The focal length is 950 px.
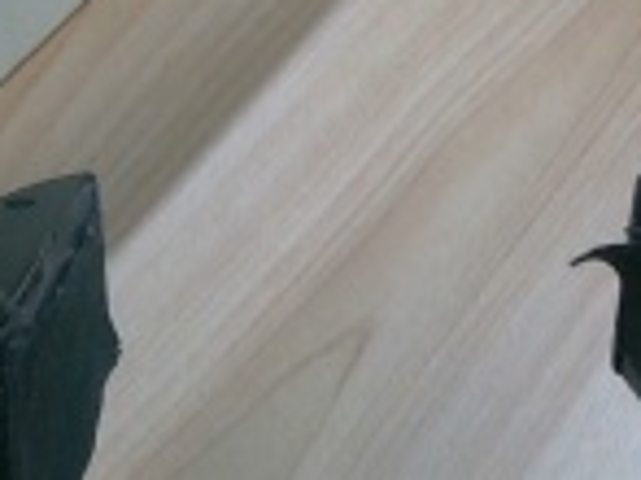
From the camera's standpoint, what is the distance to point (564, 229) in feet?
0.67

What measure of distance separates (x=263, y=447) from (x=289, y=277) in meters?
0.04

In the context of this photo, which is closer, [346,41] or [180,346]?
[180,346]

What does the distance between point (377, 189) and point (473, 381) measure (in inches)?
1.77

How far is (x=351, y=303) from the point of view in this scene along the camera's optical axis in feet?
0.63

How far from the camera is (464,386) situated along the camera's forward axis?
190 millimetres

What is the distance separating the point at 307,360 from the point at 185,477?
0.03 meters

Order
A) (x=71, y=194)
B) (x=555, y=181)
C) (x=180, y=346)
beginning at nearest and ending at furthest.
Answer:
1. (x=71, y=194)
2. (x=180, y=346)
3. (x=555, y=181)

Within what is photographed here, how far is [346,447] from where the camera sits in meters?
0.18

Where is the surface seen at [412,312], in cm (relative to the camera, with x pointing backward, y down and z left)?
(-19.4, 1.5, -1.9)

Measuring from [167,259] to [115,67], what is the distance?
0.149 ft

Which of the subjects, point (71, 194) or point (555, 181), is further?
point (555, 181)

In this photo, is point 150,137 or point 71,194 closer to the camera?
point 71,194

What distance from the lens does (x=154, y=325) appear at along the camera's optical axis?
18.6cm

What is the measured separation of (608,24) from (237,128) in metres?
0.09

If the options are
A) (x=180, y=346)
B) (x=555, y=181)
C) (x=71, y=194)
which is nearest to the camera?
(x=71, y=194)

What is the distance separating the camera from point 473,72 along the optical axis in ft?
0.71

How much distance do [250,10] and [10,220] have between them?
129 millimetres

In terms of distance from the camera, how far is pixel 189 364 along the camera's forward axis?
18.4cm

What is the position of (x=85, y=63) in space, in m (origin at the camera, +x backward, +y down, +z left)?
(-0.204, -0.038, 0.051)

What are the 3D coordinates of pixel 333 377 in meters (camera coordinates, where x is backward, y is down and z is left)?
(-0.187, 0.027, -0.003)

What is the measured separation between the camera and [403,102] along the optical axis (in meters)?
0.21

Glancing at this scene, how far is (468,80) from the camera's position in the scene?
0.705 feet
